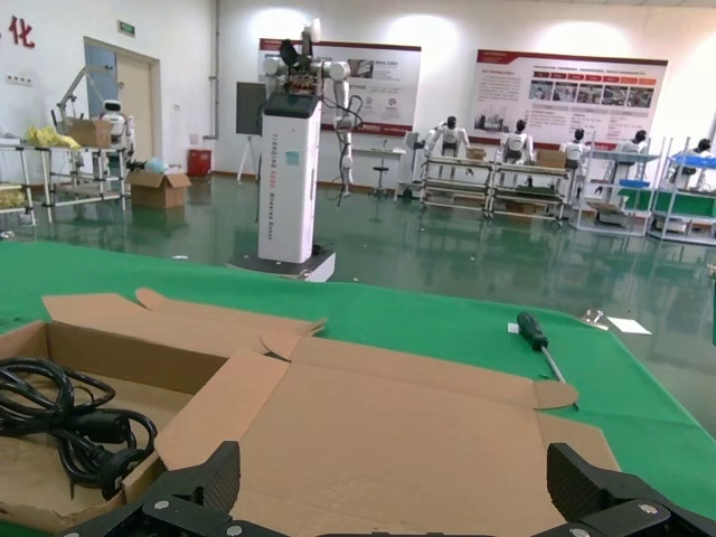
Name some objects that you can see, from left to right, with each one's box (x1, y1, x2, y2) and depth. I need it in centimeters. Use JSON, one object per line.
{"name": "black power cable", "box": [0, 358, 157, 500], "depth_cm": 33.8}
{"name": "metal rack", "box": [0, 145, 36, 226], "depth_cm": 388.8}
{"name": "open cardboard box", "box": [0, 290, 616, 536], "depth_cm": 33.8}
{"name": "brown cardboard carton", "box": [0, 294, 289, 531], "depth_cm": 45.9}
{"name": "metal rack", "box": [31, 147, 128, 224], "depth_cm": 476.9}
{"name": "brown cardboard carton", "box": [65, 119, 112, 149], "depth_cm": 444.1}
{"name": "white humanoid robot", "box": [98, 100, 135, 161], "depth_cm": 496.7}
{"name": "green exit sign", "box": [117, 20, 135, 37], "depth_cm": 557.7}
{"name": "brown cardboard carton", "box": [128, 170, 191, 208], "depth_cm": 506.4}
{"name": "red box", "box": [188, 149, 211, 177], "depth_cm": 685.1}
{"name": "white humanoid robot", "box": [229, 20, 360, 282], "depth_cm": 251.6}
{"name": "wall poster board", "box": [258, 39, 422, 136], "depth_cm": 649.3}
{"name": "white humanoid robot", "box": [426, 116, 470, 179], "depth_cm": 639.7}
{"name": "wall poster board", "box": [468, 50, 667, 149], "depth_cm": 621.2}
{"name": "white humanoid robot", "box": [497, 120, 535, 186], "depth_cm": 631.4}
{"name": "screwdriver", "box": [517, 311, 566, 384], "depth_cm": 66.0}
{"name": "brown cardboard carton", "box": [536, 150, 566, 169], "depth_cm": 603.2}
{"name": "metal rack", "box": [571, 139, 666, 237], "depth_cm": 571.8}

